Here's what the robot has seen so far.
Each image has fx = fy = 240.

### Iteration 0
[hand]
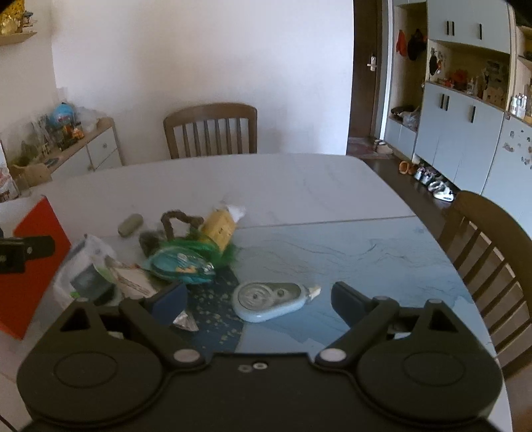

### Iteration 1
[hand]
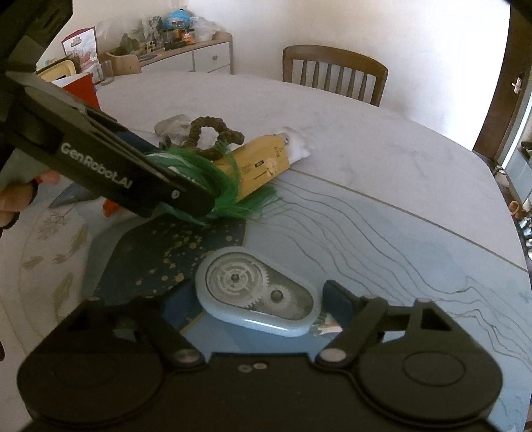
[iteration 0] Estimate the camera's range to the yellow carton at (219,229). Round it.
About 0.32 metres
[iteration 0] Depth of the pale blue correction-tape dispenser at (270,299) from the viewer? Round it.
About 0.26 metres
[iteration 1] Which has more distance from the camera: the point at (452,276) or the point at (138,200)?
The point at (452,276)
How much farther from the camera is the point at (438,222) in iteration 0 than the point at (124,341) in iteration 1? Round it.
1.55 metres
